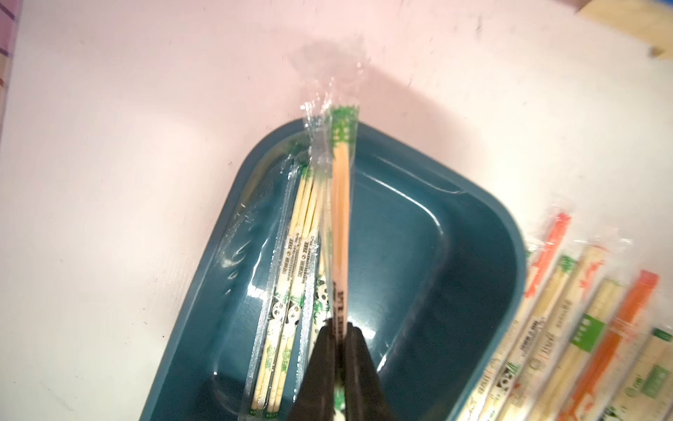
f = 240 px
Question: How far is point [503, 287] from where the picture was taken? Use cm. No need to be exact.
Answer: ~14 centimeters

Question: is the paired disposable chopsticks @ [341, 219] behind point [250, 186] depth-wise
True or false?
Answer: False

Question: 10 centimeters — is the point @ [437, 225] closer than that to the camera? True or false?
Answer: False

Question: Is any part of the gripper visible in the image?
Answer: Yes, at the bottom edge.

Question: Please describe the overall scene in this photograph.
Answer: A dark gripper holds a pair of disposable chopsticks in a clear wrapper above a dark teal tray on a pale surface. More wrapped chopsticks lie inside the tray, on its left side. To the right of the tray is a row of further wrapped chopsticks, some with orange or green markings.

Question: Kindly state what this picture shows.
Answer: The picture shows a gripper holding plastic-wrapped chopsticks over a dark teal container, with more wrapped chopsticks inside it and beside it.

